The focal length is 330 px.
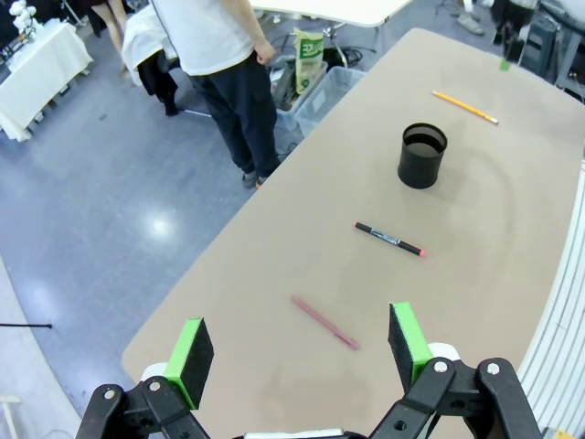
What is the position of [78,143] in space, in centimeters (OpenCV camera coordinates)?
(-190.7, -72.1, 245.2)

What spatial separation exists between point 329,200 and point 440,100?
391 millimetres

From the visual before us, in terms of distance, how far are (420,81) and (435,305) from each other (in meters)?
0.561

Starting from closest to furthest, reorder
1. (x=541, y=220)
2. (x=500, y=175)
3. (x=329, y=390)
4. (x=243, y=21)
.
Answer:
(x=329, y=390), (x=541, y=220), (x=500, y=175), (x=243, y=21)

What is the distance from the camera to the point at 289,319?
54.2cm

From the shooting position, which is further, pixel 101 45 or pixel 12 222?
pixel 101 45

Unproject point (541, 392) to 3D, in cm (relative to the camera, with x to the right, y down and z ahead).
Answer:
(52.5, 35.6, 49.2)

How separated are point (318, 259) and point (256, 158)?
3.634 feet

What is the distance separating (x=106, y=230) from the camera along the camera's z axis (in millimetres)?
1909

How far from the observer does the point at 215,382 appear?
510 millimetres

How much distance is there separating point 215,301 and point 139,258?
55.16 inches

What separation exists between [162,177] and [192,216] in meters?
0.416

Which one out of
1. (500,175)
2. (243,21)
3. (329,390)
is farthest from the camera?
(243,21)

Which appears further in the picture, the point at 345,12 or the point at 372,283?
the point at 345,12

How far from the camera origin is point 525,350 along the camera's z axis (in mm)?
436

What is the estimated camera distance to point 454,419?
1.355ft

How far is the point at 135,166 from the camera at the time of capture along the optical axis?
2.120 metres

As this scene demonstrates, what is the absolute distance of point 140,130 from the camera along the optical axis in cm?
230.8

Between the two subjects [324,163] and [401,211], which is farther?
[324,163]

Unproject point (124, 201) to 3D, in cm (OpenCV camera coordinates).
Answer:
(-110.6, -15.0, 198.7)

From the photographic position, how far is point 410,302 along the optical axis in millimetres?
520

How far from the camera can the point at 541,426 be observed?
455 mm

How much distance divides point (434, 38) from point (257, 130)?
83.8cm
